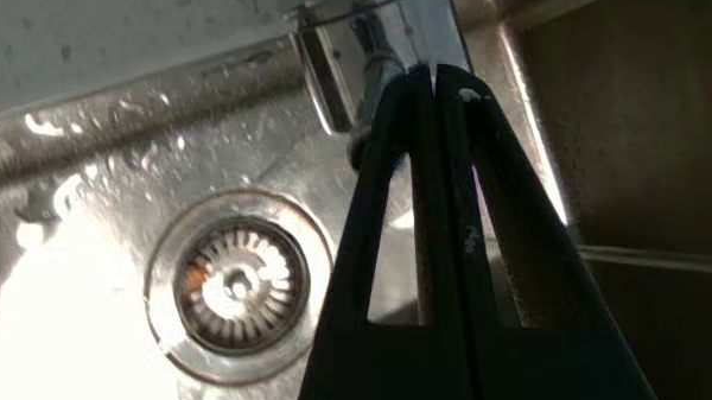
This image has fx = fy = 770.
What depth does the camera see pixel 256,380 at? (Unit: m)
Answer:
0.498 m
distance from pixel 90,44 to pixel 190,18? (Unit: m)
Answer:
0.033 m
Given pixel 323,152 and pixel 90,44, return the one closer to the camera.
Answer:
pixel 90,44
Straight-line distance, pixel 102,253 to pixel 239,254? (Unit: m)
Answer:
0.080 m
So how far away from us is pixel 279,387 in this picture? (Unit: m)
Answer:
0.504 m
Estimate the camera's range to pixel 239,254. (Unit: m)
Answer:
0.487 m
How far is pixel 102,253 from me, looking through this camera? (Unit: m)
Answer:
0.460 m
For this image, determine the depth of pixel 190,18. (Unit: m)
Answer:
0.257 m
